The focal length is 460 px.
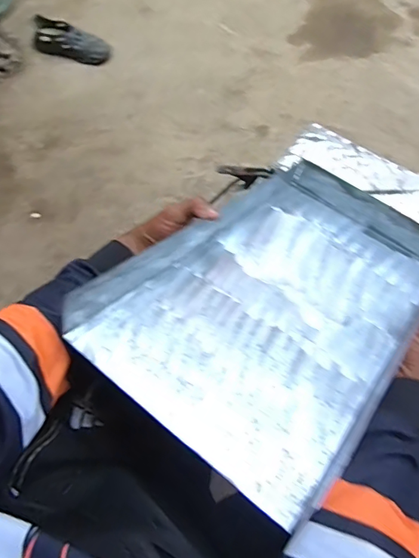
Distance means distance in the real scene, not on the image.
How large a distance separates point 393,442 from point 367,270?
251mm

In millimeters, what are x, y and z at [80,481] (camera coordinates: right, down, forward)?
(-120, 189, 450)

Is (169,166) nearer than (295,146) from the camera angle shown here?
No

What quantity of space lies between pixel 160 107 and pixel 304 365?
3.836 feet

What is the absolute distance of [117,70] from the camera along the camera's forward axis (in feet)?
4.98

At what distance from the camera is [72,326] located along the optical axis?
17.13 inches

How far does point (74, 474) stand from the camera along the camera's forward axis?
1.502ft

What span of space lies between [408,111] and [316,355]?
1.18m

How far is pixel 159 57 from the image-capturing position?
1.52 metres

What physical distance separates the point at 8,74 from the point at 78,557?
1592 millimetres

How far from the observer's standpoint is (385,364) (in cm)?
48.9

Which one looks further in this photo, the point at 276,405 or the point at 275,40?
the point at 275,40

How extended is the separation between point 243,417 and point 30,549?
187mm

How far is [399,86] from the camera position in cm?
141.5

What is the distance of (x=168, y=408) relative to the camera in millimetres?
404

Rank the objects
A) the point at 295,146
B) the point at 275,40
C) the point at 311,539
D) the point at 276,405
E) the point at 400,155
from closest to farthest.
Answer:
1. the point at 311,539
2. the point at 276,405
3. the point at 295,146
4. the point at 400,155
5. the point at 275,40

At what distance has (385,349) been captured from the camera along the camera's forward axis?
50.7 centimetres

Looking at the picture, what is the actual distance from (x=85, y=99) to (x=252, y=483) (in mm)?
1388

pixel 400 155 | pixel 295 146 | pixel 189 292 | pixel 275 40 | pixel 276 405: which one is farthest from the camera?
pixel 275 40

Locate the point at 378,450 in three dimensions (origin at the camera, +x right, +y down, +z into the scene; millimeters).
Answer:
(156, 157, 422)

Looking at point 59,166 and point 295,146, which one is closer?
point 295,146

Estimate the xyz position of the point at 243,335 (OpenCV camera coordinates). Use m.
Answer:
(0.037, 0.059, 0.485)

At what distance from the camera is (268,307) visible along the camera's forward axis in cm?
52.3
